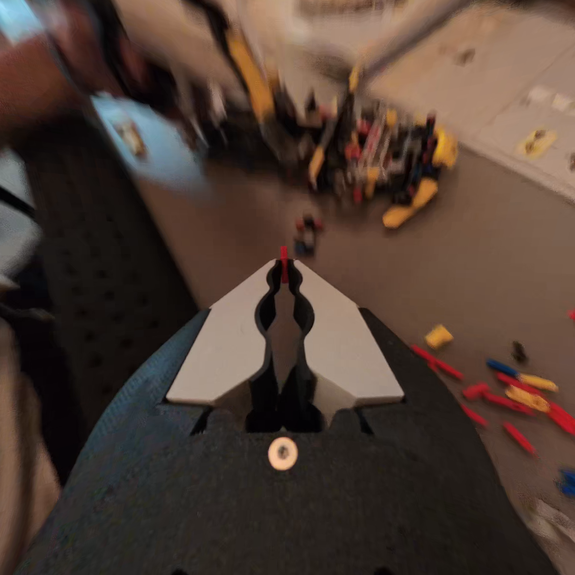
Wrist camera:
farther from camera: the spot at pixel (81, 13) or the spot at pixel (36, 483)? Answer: spot at pixel (36, 483)
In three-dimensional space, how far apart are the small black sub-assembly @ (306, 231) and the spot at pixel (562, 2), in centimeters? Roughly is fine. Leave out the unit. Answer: 40
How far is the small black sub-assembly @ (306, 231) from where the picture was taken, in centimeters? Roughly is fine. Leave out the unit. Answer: 21
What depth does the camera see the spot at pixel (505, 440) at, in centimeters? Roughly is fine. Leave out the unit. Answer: 14
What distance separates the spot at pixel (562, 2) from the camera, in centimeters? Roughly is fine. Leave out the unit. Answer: 27
